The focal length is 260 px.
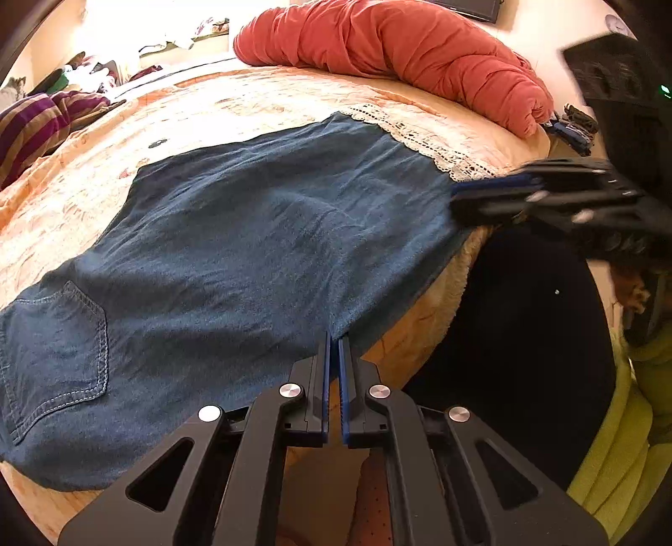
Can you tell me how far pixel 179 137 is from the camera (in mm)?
279

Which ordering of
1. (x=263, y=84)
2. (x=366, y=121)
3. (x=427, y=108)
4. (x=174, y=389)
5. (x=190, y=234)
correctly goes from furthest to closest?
1. (x=263, y=84)
2. (x=427, y=108)
3. (x=366, y=121)
4. (x=190, y=234)
5. (x=174, y=389)

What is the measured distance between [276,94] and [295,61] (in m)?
0.373

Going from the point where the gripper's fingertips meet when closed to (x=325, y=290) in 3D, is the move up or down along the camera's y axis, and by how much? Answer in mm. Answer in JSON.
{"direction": "up", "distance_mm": 28}

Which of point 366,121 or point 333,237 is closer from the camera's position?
point 333,237

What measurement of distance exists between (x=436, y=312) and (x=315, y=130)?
0.206 meters

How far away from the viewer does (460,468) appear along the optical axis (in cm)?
4.6

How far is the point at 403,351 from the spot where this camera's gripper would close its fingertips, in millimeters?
64

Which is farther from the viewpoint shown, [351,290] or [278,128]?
[278,128]

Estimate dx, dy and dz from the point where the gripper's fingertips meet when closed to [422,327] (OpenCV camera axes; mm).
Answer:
(65, 2, 48)

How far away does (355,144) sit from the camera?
0.215m

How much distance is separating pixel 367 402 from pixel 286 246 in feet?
0.328

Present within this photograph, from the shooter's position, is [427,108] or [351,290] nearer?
[351,290]

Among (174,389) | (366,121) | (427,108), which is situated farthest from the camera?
(427,108)

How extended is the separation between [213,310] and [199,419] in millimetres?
68

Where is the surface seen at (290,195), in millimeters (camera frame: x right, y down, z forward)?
(-30, -55, 169)

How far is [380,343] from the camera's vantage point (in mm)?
148

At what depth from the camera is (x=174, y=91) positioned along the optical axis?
45.4cm

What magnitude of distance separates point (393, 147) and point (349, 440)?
0.767ft

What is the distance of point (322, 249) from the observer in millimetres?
144

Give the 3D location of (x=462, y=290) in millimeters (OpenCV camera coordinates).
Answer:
(110, 12, 203)

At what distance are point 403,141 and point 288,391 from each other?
243 millimetres

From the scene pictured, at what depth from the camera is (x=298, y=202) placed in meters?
0.165

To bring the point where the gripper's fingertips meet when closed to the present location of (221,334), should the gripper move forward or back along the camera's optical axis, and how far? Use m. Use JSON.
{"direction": "back", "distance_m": 0.019}

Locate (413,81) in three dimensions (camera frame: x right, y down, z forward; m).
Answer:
(0.232, -0.566, 0.565)

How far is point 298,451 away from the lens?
0.389 ft

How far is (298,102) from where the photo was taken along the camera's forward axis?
0.373 meters
